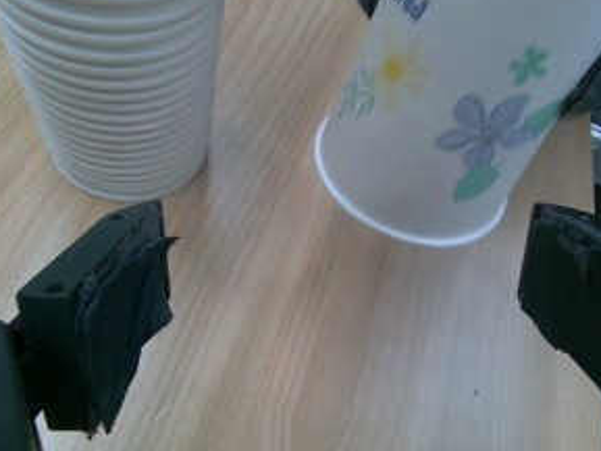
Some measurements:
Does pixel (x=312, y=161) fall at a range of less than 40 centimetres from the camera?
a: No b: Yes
b
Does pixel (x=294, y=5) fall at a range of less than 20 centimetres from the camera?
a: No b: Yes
a
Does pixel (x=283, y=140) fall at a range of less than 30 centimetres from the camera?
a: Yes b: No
a
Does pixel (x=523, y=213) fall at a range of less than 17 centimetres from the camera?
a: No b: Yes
a
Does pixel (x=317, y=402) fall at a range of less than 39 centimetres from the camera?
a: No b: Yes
b
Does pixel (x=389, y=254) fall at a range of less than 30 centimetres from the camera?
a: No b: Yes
b
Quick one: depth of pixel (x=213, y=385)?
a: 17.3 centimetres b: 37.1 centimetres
a
